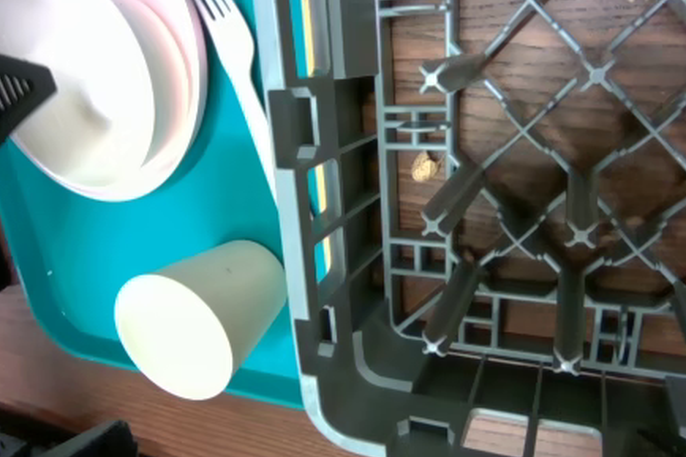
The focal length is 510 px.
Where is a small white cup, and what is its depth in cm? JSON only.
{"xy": [196, 310], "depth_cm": 26.4}
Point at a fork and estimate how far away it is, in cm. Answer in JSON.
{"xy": [228, 27], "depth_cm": 28.0}
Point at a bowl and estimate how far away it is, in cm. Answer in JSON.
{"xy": [56, 24], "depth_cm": 29.8}
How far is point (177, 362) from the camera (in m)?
0.284
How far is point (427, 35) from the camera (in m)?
0.254
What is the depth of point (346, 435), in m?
0.241
